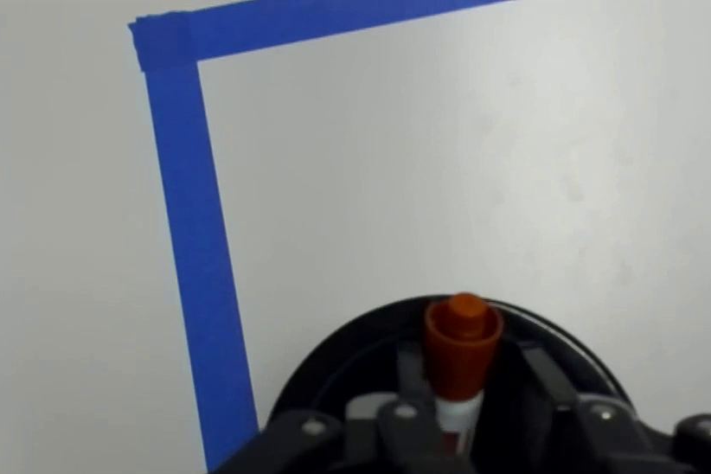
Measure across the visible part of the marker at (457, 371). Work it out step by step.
Real size ~ 1.6 cm
Edges: (424, 362), (485, 379)
Apparent size = sqrt((485 - 424)**2 + (379 - 362)**2) = 63 px
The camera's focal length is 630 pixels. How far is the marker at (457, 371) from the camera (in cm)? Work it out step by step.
Depth = focal length * real size / apparent size = 630 * 1.6 / 63 = 16.0 cm
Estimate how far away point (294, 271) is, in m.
0.271
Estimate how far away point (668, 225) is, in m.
0.264
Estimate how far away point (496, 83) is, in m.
0.275
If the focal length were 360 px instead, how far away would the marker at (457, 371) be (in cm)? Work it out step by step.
Depth = focal length * real size / apparent size = 360 * 1.6 / 63 = 9.1 cm
